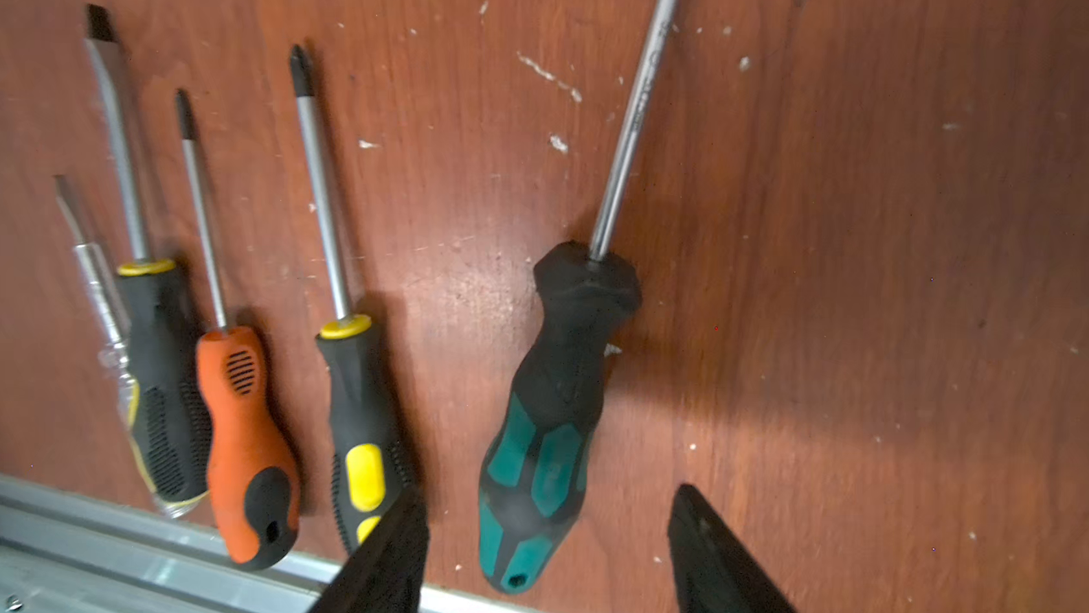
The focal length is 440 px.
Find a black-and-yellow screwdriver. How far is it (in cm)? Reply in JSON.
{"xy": [169, 418], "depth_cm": 15.1}
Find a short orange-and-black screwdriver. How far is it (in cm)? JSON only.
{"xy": [251, 472], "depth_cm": 15.0}
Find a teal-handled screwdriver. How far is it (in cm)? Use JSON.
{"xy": [531, 477], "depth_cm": 11.0}
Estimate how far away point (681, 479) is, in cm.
13.3
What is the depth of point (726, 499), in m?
0.131
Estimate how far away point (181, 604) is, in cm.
21.8
